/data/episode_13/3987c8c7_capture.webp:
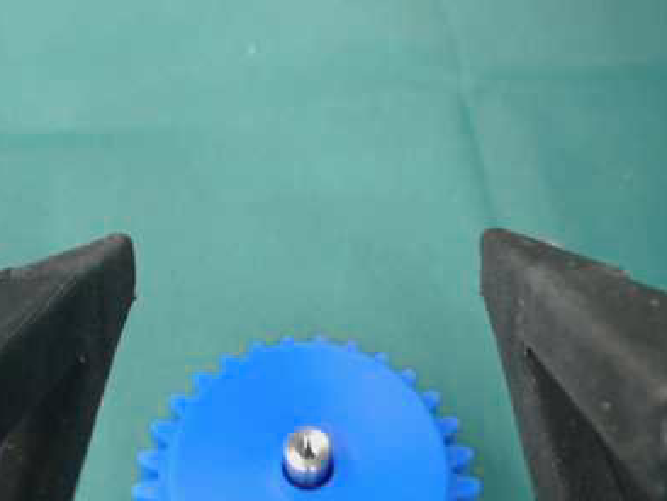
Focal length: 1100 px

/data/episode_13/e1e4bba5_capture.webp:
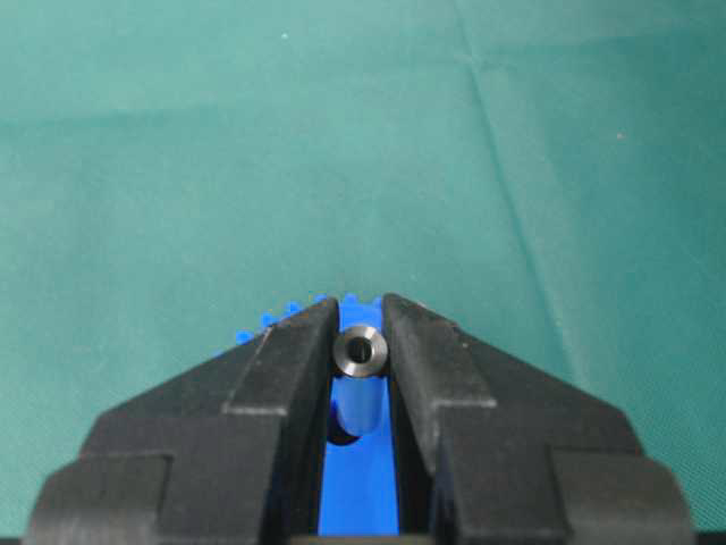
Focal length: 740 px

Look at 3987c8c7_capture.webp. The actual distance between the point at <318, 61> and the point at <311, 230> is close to 7.7 centimeters.
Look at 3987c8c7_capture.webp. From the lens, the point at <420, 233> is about 37.2 centimeters away.
